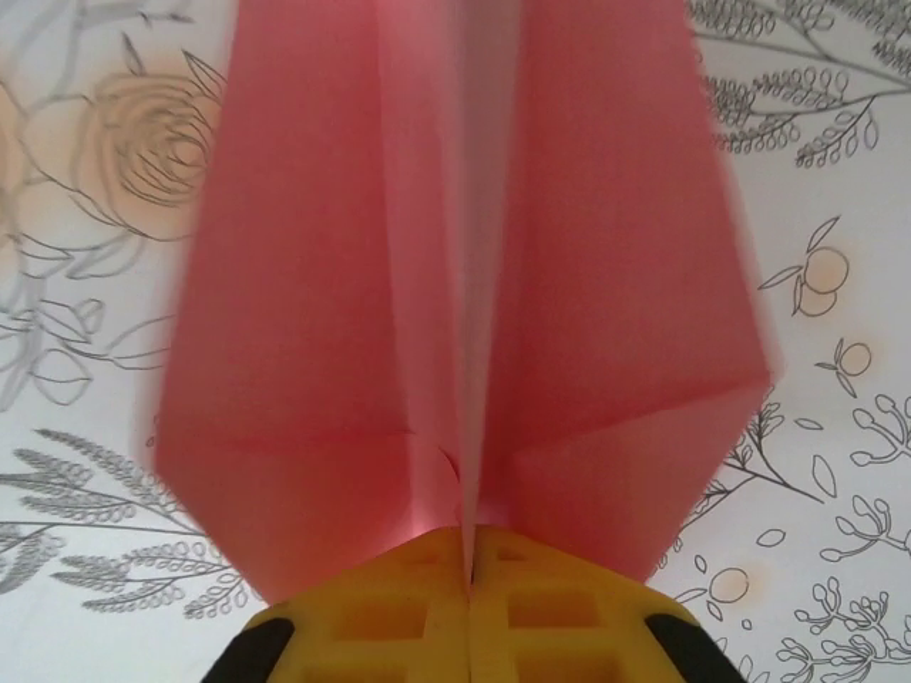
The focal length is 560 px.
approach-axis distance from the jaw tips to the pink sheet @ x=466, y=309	2.3 cm
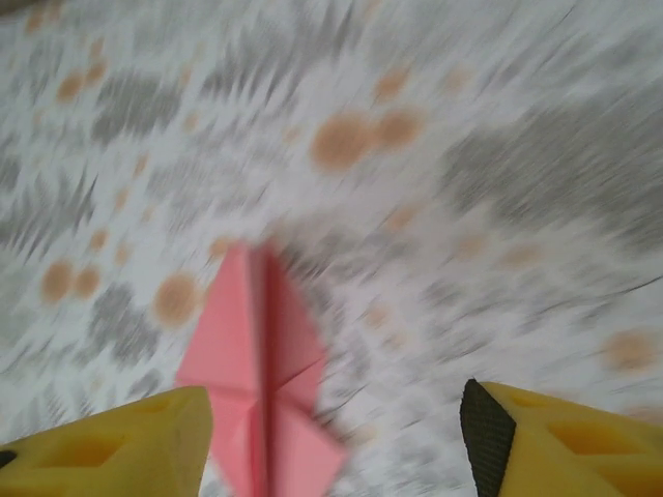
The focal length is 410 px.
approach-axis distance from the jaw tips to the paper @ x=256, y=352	12.8 cm
